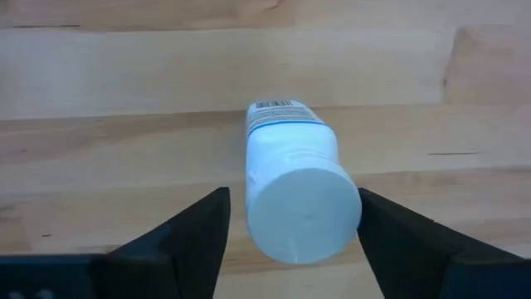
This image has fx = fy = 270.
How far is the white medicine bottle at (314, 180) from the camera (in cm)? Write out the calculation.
Real size ≈ 3.4 cm
Opposite edges: (246, 182), (352, 180)
Apparent size = √((352 − 246)² + (182 − 180)²) = 106 px
Depth = focal length × real size ÷ apparent size = 270 × 3.4 ÷ 106 = 8.7 cm
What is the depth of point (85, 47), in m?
0.138
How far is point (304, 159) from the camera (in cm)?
8.5
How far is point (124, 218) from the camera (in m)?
0.177
